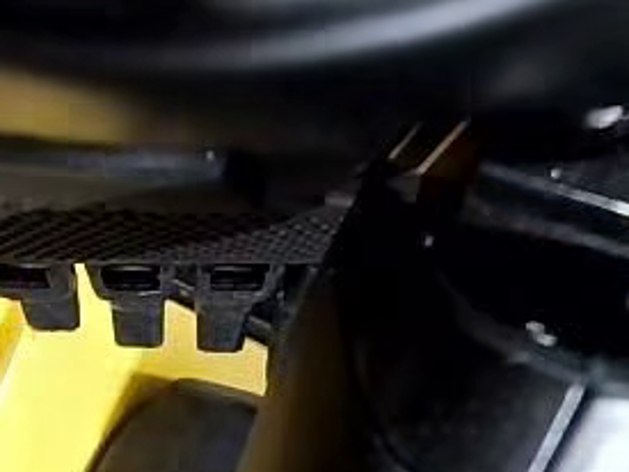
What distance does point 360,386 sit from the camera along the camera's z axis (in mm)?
64

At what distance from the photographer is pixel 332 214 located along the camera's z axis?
7.7 cm

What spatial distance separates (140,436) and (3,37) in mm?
314

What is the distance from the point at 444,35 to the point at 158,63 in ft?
0.070

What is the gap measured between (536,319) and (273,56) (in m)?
0.030

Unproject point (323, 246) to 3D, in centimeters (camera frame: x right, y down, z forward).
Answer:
(0.1, 0.1, 8.7)

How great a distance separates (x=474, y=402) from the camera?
59mm

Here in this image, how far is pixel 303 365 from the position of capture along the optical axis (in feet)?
0.231

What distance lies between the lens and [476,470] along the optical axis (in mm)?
60

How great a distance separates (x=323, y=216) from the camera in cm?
7.8

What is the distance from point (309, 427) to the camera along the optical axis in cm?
6.8

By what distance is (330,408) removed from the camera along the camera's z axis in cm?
6.6

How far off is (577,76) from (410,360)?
2.5cm

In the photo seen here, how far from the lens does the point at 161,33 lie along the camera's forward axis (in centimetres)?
5.5

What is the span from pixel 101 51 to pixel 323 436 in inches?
1.55

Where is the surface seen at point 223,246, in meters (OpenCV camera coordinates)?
(-0.011, 0.001, 0.084)

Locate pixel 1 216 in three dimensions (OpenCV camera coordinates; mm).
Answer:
(-35, -2, 75)
